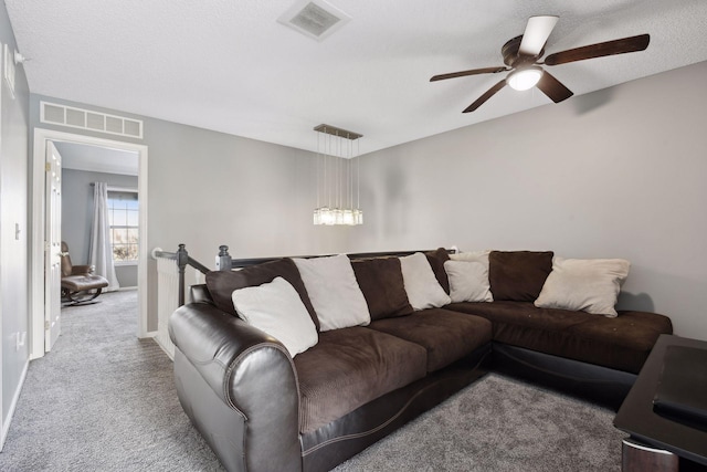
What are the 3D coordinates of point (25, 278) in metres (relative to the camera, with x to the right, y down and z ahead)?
(-2.83, 0.36, 2.75)

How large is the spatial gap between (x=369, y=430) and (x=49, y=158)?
3843mm

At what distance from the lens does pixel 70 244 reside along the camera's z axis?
20.6ft

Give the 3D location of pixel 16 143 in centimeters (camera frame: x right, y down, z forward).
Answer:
(-241, -66, 227)

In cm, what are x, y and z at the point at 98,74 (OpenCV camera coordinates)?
(-212, -134, 264)

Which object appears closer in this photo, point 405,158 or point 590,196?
point 590,196

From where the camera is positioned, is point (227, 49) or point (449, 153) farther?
point (449, 153)

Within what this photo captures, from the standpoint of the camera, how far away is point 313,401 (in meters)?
1.33

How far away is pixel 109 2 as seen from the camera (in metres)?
1.85

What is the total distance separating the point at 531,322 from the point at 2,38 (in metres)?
3.84

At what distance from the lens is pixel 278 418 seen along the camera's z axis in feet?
3.97

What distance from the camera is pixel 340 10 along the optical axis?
1897 mm

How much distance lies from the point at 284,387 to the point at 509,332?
6.50ft

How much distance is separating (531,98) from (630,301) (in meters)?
2.08

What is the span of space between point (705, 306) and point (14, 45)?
5.37m

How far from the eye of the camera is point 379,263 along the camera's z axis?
8.53ft

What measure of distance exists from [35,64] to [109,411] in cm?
268

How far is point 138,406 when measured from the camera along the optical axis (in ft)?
6.89

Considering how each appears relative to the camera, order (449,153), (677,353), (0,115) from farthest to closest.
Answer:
(449,153) → (0,115) → (677,353)

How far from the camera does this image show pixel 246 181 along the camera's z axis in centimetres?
434

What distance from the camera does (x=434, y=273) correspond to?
3.08 metres

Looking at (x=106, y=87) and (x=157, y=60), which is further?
(x=106, y=87)

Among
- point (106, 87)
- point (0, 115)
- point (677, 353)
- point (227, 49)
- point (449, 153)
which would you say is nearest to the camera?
point (677, 353)
